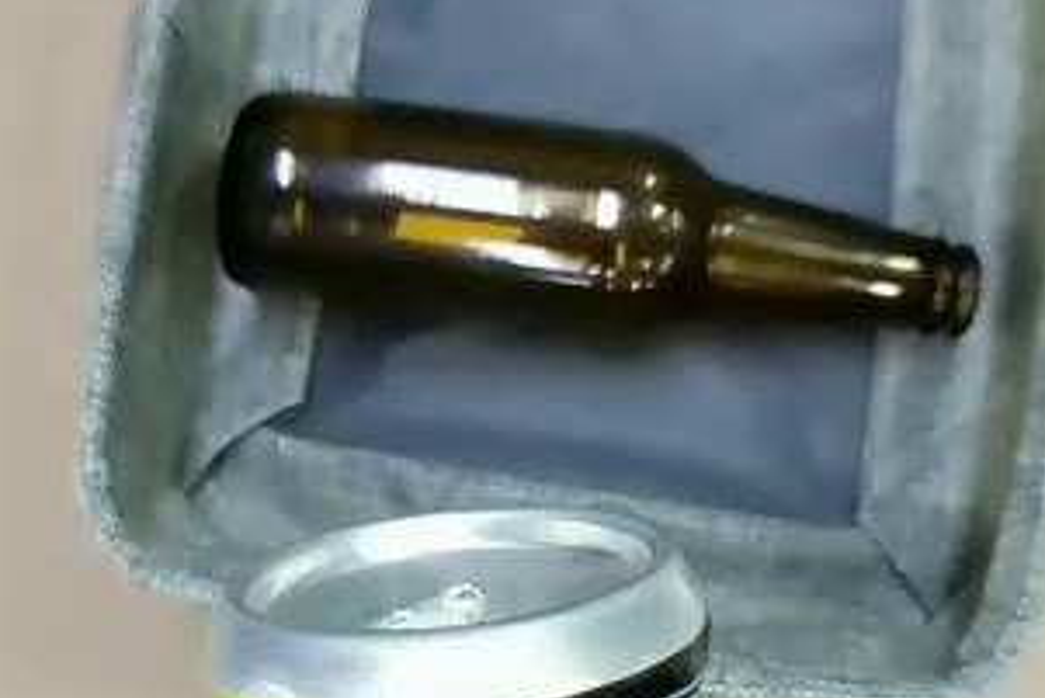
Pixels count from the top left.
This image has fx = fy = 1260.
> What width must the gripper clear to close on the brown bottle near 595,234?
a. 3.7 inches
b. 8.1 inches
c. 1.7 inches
c
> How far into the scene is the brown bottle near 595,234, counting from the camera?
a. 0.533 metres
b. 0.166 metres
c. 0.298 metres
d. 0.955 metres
c
